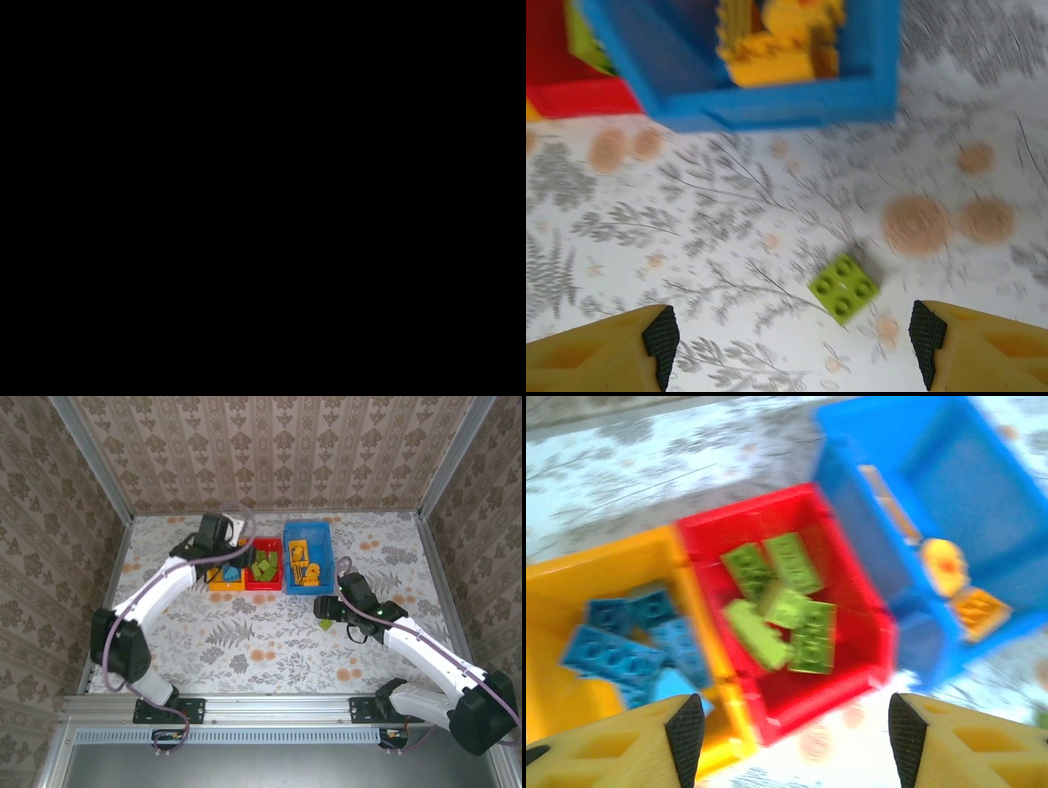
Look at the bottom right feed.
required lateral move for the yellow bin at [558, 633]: left
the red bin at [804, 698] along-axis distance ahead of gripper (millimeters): 115
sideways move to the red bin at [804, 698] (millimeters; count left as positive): -9
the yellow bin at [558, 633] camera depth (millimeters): 241
